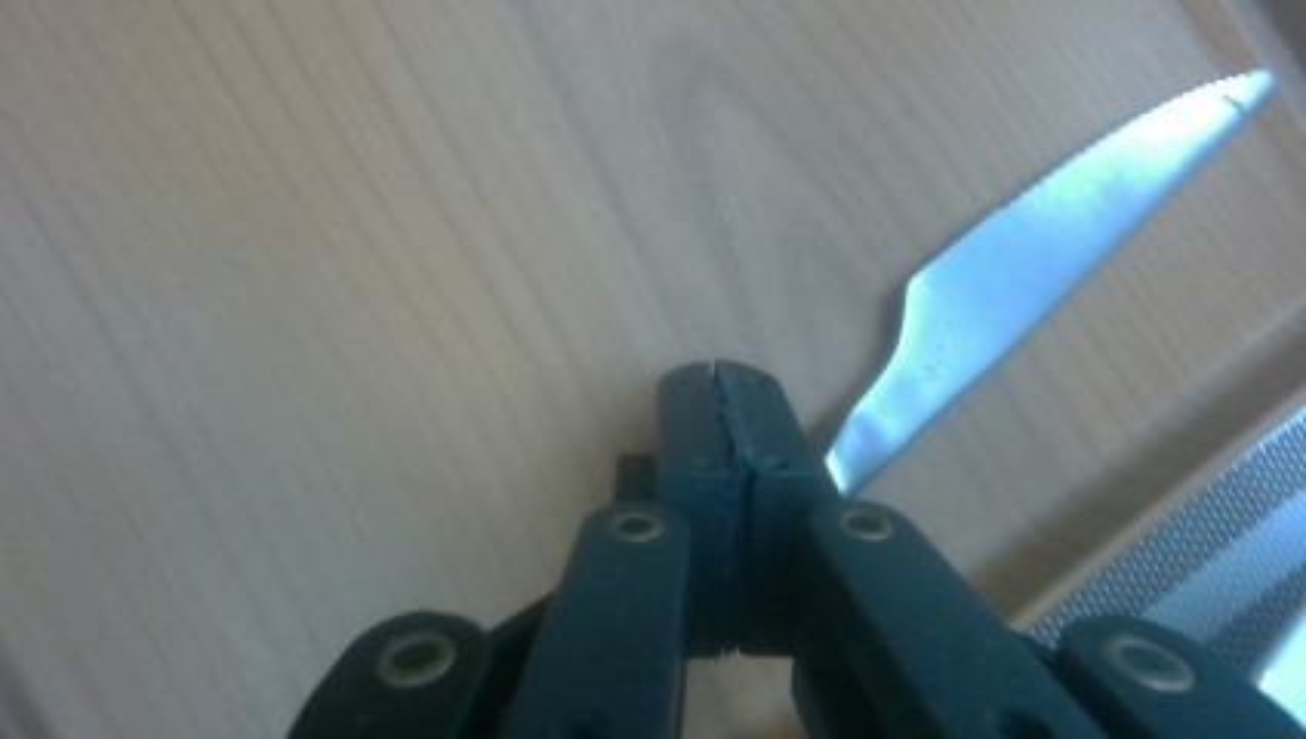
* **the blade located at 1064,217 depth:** 131 millimeters
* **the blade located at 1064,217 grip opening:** 21 millimeters
